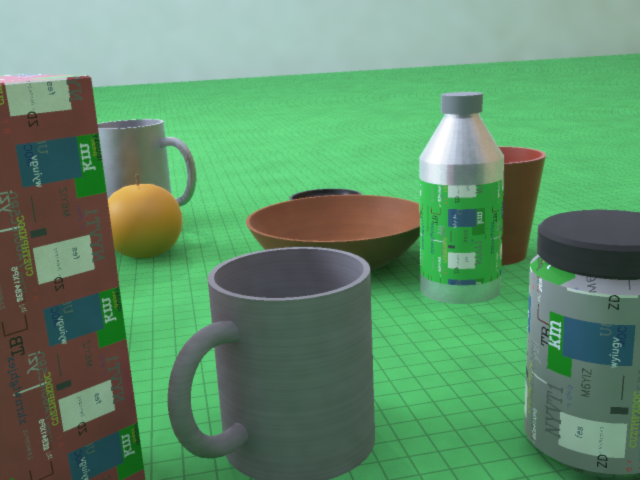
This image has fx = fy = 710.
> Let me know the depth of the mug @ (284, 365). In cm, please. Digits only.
31.3
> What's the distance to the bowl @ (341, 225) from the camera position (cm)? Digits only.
69.5
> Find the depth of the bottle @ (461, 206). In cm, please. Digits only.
51.2
